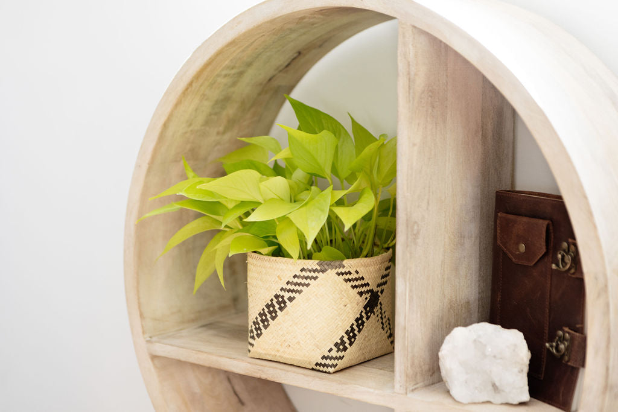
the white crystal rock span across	3.2 in
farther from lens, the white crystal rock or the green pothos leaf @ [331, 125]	The green pothos leaf
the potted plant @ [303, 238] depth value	38.1 in
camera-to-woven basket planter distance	36.8 in
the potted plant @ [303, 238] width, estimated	9.5 in
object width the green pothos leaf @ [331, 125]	2.5 in
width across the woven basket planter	5.7 in
